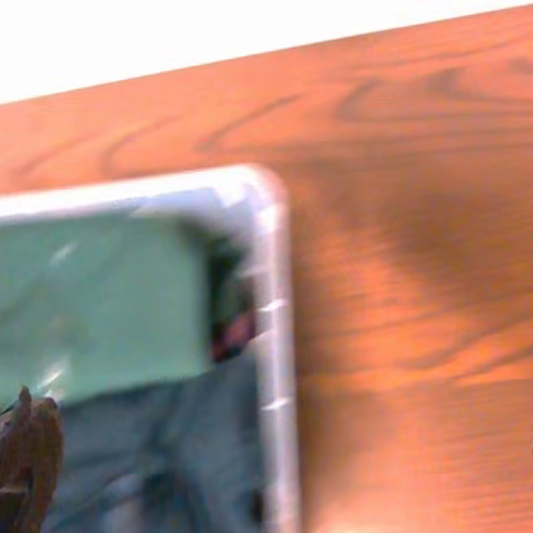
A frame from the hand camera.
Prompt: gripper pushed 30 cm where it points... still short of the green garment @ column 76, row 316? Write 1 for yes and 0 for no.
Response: 0

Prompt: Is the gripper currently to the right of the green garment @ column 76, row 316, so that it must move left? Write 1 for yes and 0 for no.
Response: 1

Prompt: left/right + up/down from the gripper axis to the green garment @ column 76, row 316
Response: left 12.5 cm / down 6.7 cm

